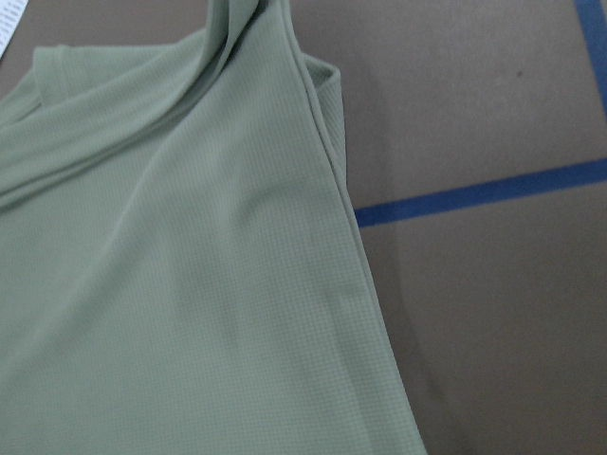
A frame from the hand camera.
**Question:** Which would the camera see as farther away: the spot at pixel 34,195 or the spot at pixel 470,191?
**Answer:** The spot at pixel 34,195.

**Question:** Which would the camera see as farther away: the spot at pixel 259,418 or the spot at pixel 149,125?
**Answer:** The spot at pixel 149,125.

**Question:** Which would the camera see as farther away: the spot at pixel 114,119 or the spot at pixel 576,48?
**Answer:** The spot at pixel 114,119.

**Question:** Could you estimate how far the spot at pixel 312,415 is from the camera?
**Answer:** 20.8 centimeters.

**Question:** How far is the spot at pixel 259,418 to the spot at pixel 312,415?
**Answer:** 2.8 centimeters.

